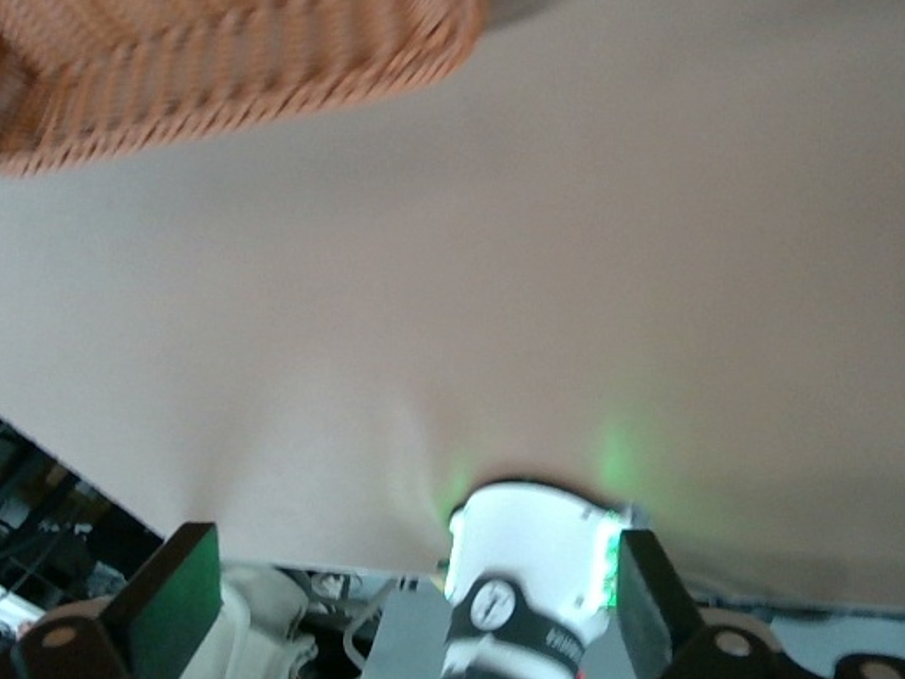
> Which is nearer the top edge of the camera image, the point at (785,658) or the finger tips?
the finger tips
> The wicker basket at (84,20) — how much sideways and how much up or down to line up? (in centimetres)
20.3 centimeters to the left, 20.6 centimeters up
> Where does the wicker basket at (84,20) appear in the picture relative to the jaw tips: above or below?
above
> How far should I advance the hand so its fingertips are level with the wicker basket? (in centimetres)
23.4 centimeters
